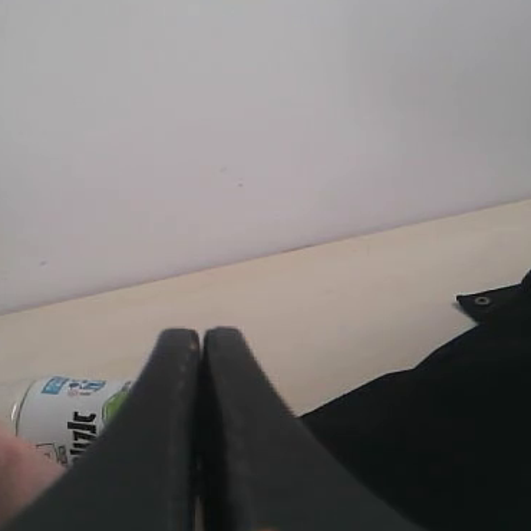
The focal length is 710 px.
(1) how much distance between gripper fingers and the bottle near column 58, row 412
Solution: 32.8 cm
